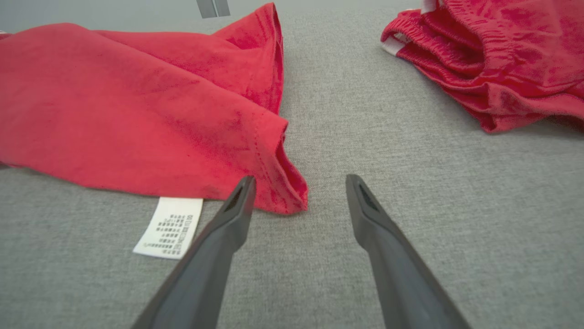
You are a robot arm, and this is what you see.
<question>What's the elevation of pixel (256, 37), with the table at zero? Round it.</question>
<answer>It's 0.02 m up.</answer>
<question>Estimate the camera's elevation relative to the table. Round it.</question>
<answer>The camera is at 0.11 m.</answer>
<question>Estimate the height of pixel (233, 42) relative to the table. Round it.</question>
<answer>It's 0.02 m up.</answer>
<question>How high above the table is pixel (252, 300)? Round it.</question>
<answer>It's 0.00 m up.</answer>
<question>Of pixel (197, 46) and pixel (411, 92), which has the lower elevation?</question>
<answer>Pixel (411, 92) is lower.</answer>
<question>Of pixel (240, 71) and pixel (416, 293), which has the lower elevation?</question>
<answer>Pixel (240, 71) is lower.</answer>
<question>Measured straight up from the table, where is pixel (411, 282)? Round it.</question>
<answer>It's 0.04 m up.</answer>
